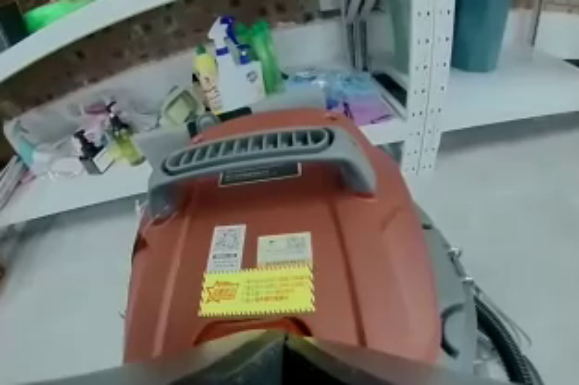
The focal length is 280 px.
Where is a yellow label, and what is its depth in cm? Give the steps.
Pixel: (282, 289)
Endpoints: (203, 293), (314, 288)
Span in pixels = √((314 − 203)² + (293 − 288)²) = 111 px
True span ≈ 5.8 cm
Distance = focal length × true span ÷ span in pixels = 280 × 5.8 ÷ 111 = 14.6 cm
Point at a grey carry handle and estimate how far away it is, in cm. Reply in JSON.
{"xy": [245, 156], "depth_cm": 15.2}
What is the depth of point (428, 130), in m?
0.680
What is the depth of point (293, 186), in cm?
18.4
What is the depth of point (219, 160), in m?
0.154
